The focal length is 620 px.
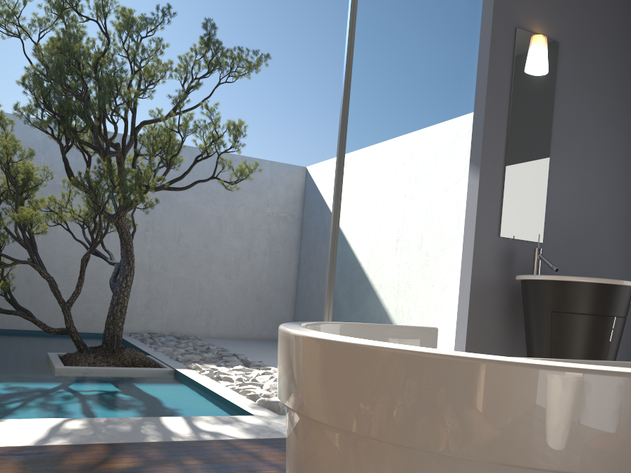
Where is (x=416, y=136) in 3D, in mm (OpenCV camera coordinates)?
(587, -580, 3700)

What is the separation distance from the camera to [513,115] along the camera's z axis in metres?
3.88

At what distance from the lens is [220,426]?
11.0 feet

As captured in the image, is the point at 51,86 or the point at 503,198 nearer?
the point at 503,198

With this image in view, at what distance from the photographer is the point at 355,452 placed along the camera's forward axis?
0.90m

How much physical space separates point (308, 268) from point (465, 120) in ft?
19.1

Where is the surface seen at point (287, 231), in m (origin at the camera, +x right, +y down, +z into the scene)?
(-0.43, -0.08, 9.74)

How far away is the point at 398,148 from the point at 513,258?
39.2 inches

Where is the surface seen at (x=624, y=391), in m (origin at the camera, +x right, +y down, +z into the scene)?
(0.38, 0.19, 0.76)

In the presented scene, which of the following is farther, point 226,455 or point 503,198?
point 503,198

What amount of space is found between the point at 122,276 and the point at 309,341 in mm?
5053

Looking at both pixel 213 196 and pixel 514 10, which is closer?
pixel 514 10

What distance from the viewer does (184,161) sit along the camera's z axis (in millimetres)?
9057

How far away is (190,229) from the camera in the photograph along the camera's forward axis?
9.04m

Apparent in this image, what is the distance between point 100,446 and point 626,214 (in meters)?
3.66

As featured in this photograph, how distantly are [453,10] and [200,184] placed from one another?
5.88 metres

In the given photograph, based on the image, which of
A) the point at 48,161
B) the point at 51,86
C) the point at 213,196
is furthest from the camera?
the point at 213,196

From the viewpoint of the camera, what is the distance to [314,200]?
376 inches

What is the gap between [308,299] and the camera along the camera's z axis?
9349 mm

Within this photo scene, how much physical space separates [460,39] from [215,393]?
2.89 m

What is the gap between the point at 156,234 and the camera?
8.82 meters

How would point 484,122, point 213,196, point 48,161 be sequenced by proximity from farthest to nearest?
point 213,196, point 48,161, point 484,122

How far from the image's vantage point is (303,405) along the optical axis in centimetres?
99
